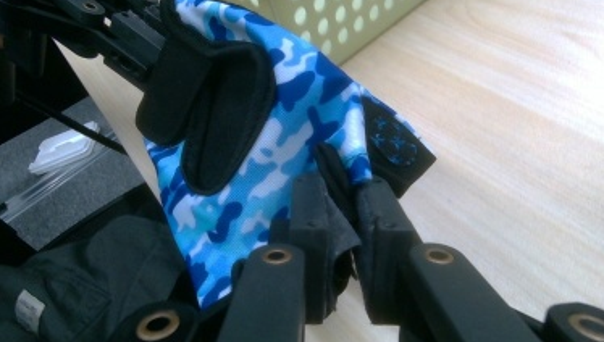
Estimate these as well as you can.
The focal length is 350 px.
1. Quick check: how far is the point at (x=60, y=204) from the glove at pixel (x=341, y=241)?
130.1 centimetres
2. Please tell me the depth of the point at (x=543, y=208) as seen from the camera.
16.0 centimetres
3. Estimate the distance that separates the point at (x=126, y=178) and the point at (x=86, y=312).
94.4 centimetres
4. Which one's nearer, the glove at pixel (x=341, y=241) or the point at (x=123, y=299)?
The glove at pixel (x=341, y=241)
5. I need to know which is nearer the camera, the point at (x=60, y=204) or the point at (x=536, y=112).
The point at (x=536, y=112)
